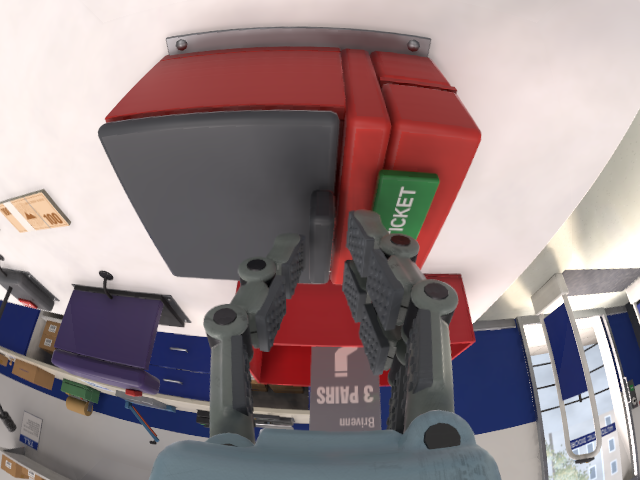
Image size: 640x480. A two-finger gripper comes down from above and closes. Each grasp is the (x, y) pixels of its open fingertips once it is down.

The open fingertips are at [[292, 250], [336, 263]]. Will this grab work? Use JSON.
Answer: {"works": true}

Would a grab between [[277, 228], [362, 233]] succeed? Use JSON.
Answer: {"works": true}

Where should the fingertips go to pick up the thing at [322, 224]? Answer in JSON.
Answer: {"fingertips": [[289, 230], [351, 231]]}

